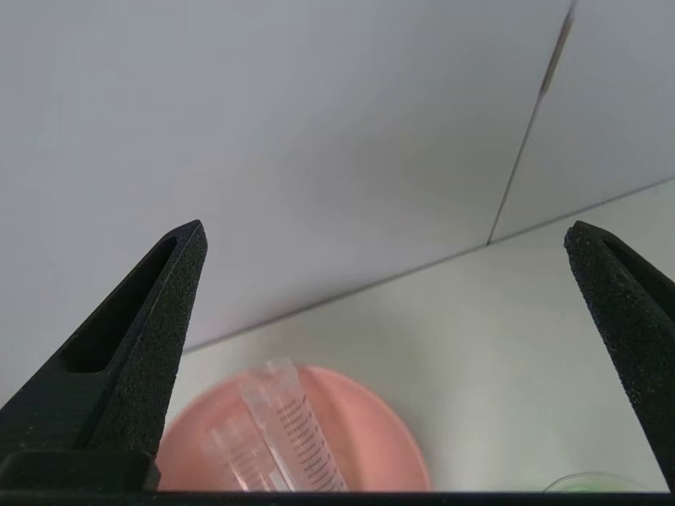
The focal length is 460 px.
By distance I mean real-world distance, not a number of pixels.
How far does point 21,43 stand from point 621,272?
0.625 feet

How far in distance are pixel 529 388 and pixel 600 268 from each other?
0.24 metres

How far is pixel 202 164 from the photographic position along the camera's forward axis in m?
0.22

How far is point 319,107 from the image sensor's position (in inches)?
8.46

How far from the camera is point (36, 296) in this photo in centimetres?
24.5

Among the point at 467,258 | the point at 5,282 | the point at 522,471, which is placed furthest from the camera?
the point at 467,258

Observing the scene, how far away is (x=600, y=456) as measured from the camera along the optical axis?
0.29m

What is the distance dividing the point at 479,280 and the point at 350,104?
20.6 cm

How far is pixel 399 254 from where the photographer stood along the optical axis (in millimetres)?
345

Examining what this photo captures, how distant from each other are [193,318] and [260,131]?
0.15 meters

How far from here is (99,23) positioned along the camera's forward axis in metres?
0.16

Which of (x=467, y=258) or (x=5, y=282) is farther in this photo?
(x=467, y=258)

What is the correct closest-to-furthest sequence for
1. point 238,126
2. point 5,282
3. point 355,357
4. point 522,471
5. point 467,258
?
point 238,126 < point 5,282 < point 522,471 < point 355,357 < point 467,258

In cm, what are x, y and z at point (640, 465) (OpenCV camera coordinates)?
(19.4, 13.6, 28.4)

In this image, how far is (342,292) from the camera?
359 mm

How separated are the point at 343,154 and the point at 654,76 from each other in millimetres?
218

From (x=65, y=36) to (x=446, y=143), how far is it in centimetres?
19.3

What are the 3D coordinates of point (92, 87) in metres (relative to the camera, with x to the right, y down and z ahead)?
(-0.092, -0.062, 0.171)

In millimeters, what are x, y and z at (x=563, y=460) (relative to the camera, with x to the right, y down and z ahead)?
(146, 134, 288)

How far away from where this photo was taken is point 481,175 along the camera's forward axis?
30.4 cm

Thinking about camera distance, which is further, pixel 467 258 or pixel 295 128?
pixel 467 258

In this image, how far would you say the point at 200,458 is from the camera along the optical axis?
0.26m
